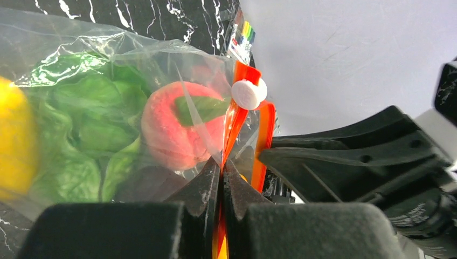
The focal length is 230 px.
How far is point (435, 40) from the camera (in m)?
0.461
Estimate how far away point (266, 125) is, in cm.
18.4
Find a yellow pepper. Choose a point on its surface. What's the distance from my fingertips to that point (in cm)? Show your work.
Where the fingertips would meet: at (221, 161), depth ≈ 14.9 cm
Yellow pepper: at (18, 132), depth ≈ 22.2 cm
Forward = object depth − fingertip depth = 22.2 − 14.9 = 7.3 cm
Right of the fingertips ≈ -19.8 cm
Down from the fingertips ≈ -1.8 cm
Distance = √(forward² + right² + down²) = √(7.3² + (-19.8)² + (-1.8)²) = 21.2 cm
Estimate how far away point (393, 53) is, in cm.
50.9
